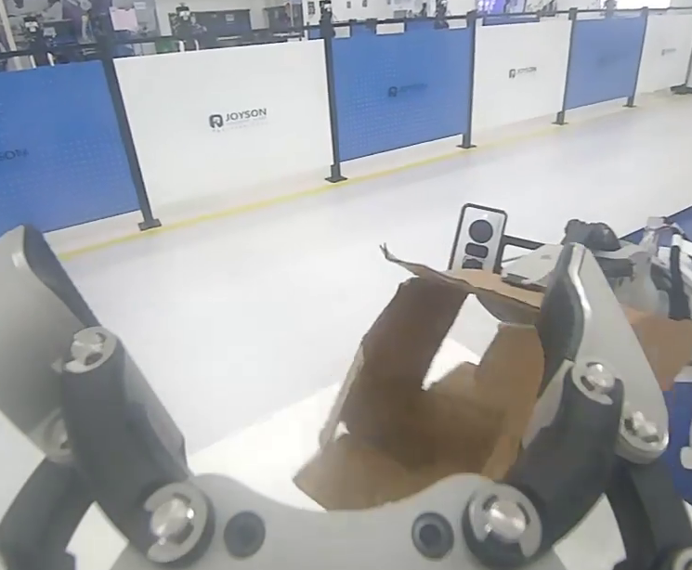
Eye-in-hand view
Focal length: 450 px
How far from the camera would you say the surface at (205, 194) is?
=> 319.2 cm
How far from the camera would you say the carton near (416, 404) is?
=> 20.9 cm
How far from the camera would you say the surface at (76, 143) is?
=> 257.5 cm
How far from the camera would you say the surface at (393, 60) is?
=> 333.6 cm
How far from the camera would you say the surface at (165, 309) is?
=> 221.4 cm
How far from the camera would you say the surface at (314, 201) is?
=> 328.0 cm
